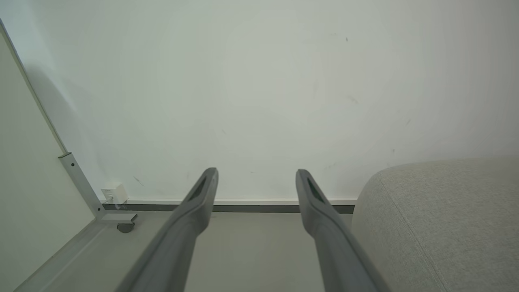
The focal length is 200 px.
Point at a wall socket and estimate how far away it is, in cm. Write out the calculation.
Position in the image: (116, 195)
Edges: (106, 198), (125, 191)
Span in pixels = √((125 − 106)² + (198 − 191)²) = 20 px
Real span ≈ 8.9 cm
Depth = focal length × real span / span in pixels = 200 × 8.9 / 20 = 89.0 cm
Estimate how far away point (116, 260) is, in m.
0.73
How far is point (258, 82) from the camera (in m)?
0.60
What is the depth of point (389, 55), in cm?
50.4
